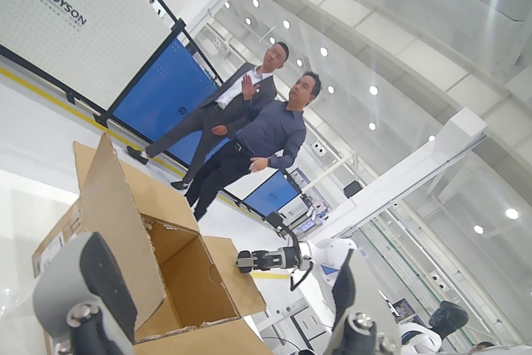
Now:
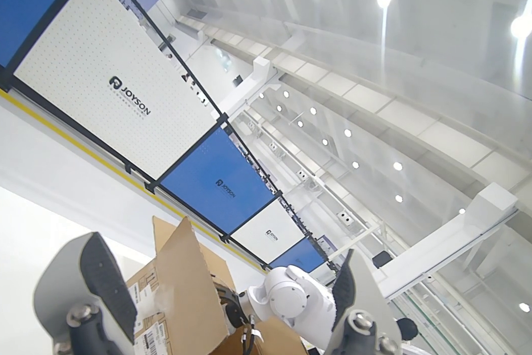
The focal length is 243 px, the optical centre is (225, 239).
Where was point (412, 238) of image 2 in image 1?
[382, 167]
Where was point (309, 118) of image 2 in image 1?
[282, 33]
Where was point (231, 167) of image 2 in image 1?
[195, 92]
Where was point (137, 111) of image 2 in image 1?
[70, 20]
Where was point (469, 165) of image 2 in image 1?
[444, 89]
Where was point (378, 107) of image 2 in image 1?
[356, 21]
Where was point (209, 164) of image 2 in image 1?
[168, 88]
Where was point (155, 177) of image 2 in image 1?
[106, 107]
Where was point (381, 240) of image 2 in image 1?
[353, 170]
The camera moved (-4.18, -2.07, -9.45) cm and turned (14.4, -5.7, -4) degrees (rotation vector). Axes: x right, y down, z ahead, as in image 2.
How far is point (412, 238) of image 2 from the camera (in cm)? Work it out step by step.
Match in image 1: (382, 167)
Lens distortion: small
Corrected for the turn = (382, 167) rotated by (-14.4, 5.7, 4) degrees = (415, 239)
Disparity in x = 415 - 412 = 3 px, too small to triangulate
Depth ≈ 724.4 cm
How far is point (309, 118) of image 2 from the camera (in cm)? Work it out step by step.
Match in image 1: (282, 33)
Lens distortion: too large to triangulate
Depth ≈ 801.2 cm
